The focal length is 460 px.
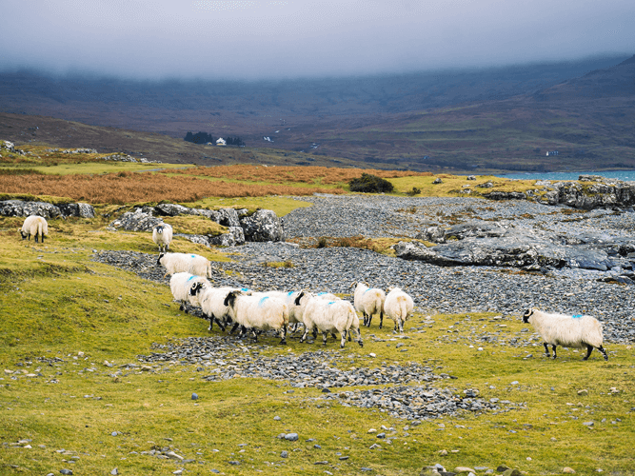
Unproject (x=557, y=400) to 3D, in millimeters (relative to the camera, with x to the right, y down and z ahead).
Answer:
(6163, 4170, 11619)

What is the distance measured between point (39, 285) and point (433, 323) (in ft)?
54.8

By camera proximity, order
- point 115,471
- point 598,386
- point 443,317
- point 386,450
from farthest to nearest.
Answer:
1. point 443,317
2. point 598,386
3. point 386,450
4. point 115,471

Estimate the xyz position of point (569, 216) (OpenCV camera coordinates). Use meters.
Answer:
(37.52, -3.18, 67.22)

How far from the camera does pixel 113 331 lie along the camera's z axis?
55.7 feet

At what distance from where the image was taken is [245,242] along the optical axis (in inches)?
1683

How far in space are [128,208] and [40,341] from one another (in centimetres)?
2948

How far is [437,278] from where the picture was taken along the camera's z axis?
3050 cm

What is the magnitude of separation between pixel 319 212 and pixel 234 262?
28.4 meters

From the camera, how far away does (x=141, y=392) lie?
1261 centimetres

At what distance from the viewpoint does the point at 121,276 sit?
943 inches

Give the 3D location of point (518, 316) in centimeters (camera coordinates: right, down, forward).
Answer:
(977, 382, 2206)

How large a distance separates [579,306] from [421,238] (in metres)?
27.5

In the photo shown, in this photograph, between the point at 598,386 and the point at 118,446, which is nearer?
the point at 118,446

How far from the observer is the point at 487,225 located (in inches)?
1715

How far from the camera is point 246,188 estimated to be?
67259 millimetres

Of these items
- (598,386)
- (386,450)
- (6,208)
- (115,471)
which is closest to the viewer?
(115,471)

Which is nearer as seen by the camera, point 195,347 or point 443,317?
point 195,347

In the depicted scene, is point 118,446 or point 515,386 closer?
point 118,446

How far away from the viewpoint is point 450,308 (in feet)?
79.2

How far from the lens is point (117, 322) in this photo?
17.7 meters

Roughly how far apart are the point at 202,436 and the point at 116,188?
47.5 meters

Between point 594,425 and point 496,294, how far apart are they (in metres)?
16.8
